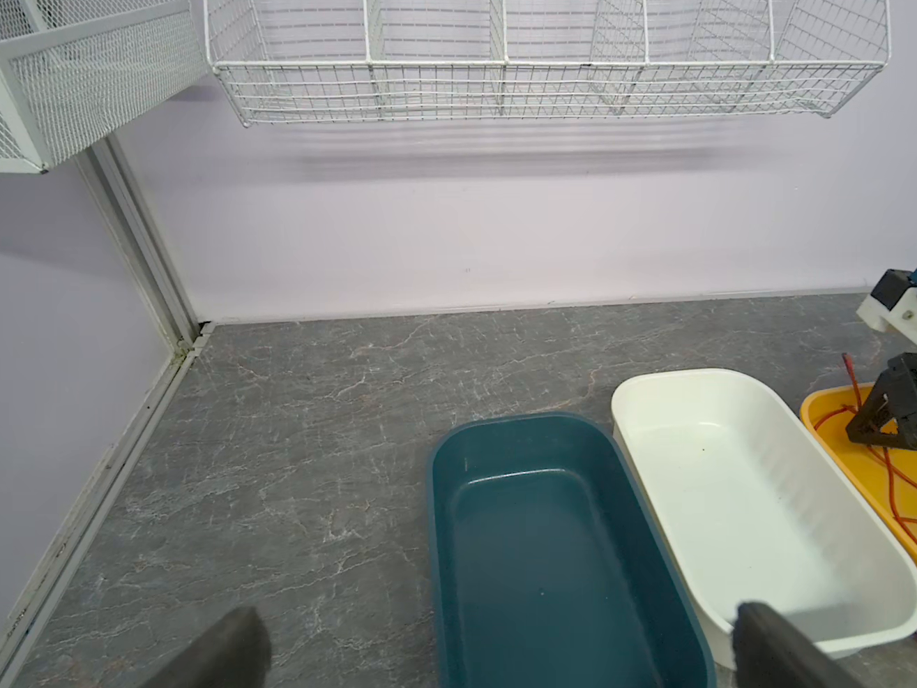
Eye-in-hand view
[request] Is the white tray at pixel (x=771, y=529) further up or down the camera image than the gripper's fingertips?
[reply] up
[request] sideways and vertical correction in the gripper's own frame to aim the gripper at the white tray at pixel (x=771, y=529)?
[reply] right 25.3 cm, down 21.8 cm
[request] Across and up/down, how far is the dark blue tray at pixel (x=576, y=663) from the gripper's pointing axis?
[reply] right 6.5 cm, down 24.0 cm
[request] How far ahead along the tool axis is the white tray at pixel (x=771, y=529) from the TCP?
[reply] 24.8 cm
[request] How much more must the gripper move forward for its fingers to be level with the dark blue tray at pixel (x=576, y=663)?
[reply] 15.0 cm
